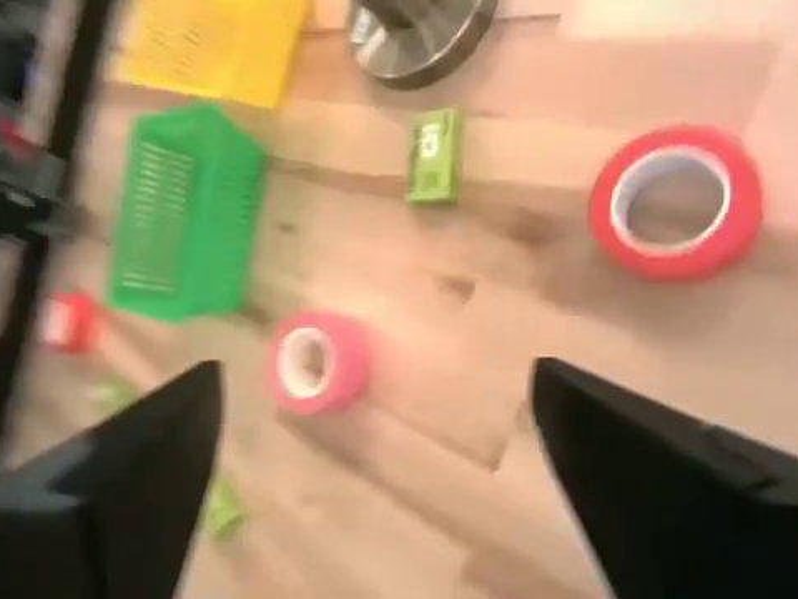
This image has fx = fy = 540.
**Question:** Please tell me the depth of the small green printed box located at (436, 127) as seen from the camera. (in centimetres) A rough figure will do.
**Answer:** 30 cm

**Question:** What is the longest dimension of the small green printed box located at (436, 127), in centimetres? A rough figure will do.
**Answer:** 5 cm

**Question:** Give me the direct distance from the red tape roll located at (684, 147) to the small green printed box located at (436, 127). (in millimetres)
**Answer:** 123 mm

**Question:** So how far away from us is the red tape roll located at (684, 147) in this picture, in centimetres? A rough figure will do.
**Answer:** 22 cm

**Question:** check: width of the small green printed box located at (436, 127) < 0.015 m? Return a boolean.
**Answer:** false

